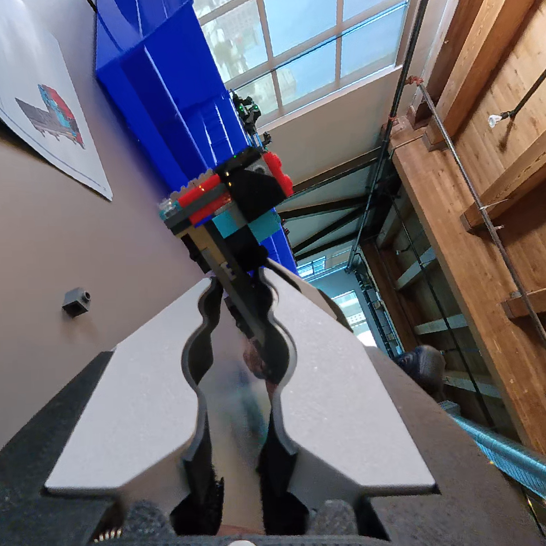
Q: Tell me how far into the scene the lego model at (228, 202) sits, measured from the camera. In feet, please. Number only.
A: 0.4
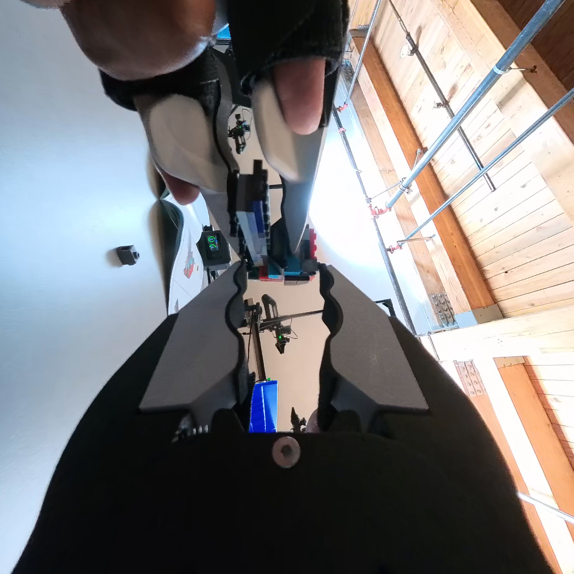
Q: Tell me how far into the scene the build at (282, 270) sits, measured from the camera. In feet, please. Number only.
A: 0.5
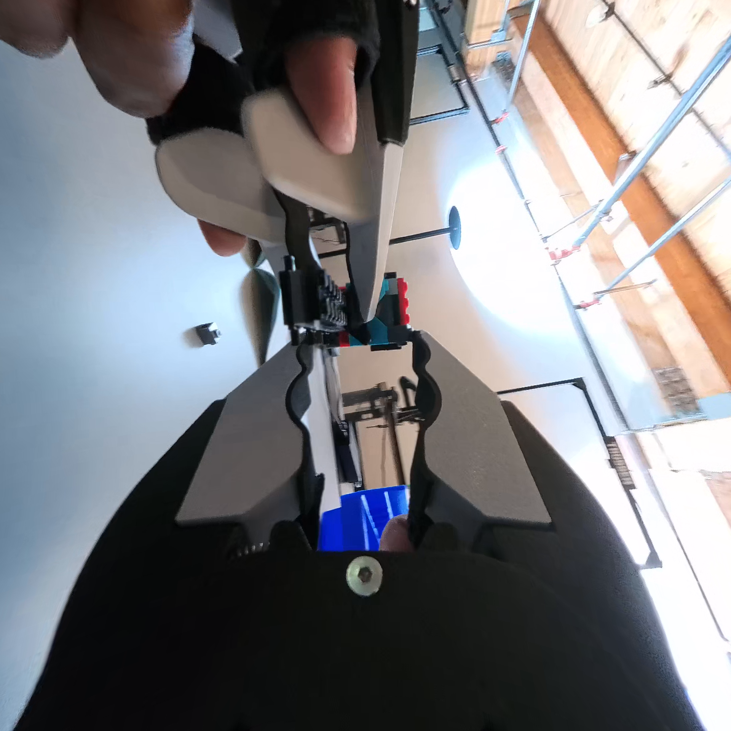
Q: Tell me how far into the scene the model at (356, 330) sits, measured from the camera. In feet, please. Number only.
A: 0.5
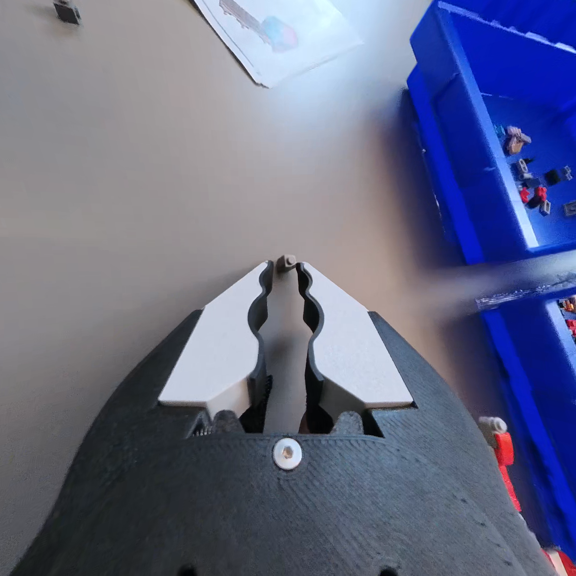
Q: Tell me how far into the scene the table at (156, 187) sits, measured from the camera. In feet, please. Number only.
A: 0.5
